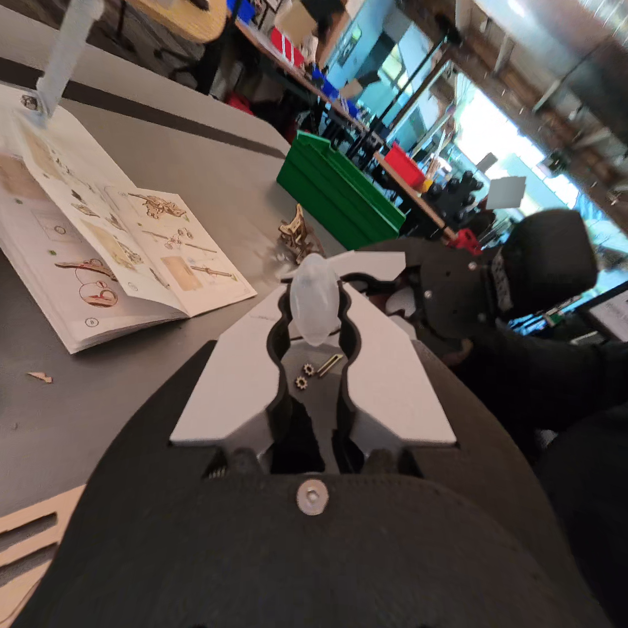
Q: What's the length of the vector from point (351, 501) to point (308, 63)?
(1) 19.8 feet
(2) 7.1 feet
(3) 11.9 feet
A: 3
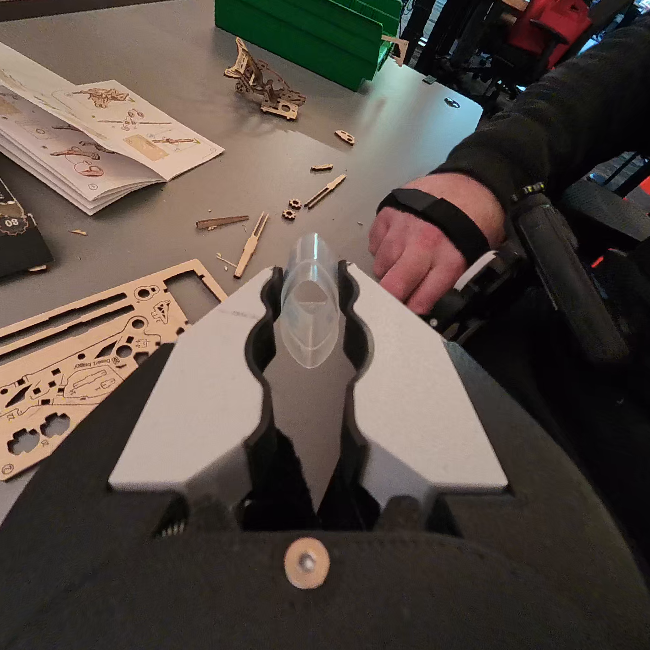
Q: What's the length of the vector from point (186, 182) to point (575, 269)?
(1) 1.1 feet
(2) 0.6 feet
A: 1
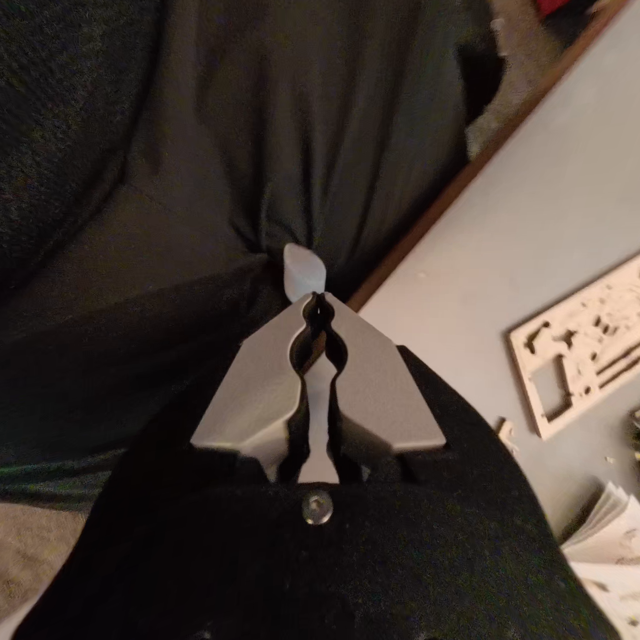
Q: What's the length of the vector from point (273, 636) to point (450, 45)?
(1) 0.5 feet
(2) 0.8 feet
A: 2
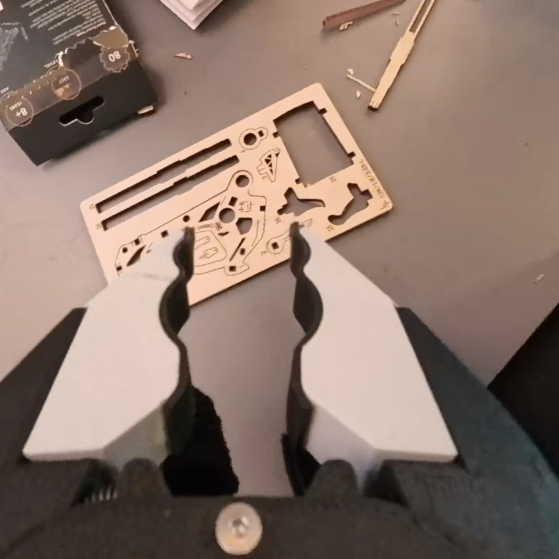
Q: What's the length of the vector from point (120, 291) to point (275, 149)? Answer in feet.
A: 0.5 feet.
